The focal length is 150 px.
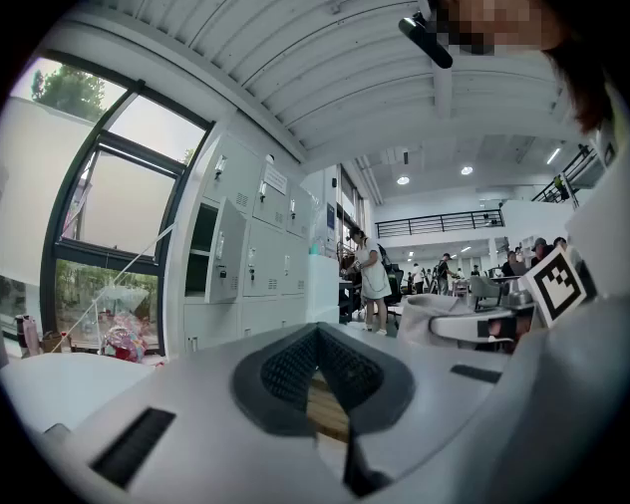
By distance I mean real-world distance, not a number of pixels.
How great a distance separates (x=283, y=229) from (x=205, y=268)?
0.548 metres

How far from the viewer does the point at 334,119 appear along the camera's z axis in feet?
4.651

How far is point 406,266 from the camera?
5.359 m

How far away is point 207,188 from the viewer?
0.584 meters

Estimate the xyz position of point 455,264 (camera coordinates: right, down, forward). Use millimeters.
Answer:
(5266, 477, 4415)

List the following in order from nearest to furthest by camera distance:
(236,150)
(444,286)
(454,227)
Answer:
1. (236,150)
2. (444,286)
3. (454,227)

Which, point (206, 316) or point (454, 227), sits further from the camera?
point (454, 227)

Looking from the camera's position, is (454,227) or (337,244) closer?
(337,244)

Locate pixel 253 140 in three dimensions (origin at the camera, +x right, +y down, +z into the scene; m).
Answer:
(-0.639, -1.153, 1.288)

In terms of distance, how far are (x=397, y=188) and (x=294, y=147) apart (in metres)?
5.752

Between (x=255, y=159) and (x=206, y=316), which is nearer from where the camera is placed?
(x=206, y=316)

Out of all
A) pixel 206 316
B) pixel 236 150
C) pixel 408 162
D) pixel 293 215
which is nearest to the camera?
pixel 206 316

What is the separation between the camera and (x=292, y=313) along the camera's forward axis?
102.9 cm

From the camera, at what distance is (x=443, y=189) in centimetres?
506.8

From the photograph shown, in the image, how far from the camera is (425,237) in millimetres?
5291

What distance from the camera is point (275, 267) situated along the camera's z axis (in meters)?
0.937

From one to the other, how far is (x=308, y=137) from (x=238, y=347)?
7.519 ft

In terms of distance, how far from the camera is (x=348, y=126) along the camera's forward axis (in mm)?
1483

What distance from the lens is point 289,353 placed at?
0.074m

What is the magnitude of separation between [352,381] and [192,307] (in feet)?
2.293

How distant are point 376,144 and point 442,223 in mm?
5763

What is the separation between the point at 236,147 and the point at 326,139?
151.0 cm

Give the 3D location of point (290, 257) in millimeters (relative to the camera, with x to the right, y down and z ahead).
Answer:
(-175, 39, 1065)
